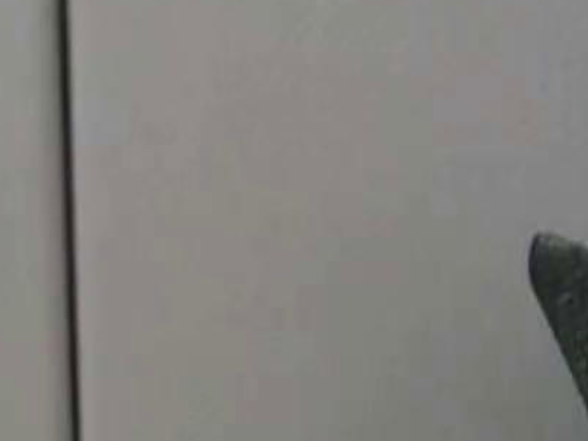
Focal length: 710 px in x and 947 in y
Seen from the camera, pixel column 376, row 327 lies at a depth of forty-three centimetres.
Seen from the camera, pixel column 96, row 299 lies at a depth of forty-four centimetres.
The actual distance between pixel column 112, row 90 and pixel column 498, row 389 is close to twenty-six centimetres.
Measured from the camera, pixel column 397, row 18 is thirty-seven centimetres away.
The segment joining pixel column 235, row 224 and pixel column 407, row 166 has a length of ten centimetres.
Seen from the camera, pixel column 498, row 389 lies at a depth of forty-four centimetres.
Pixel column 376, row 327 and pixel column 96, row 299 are seventeen centimetres apart.
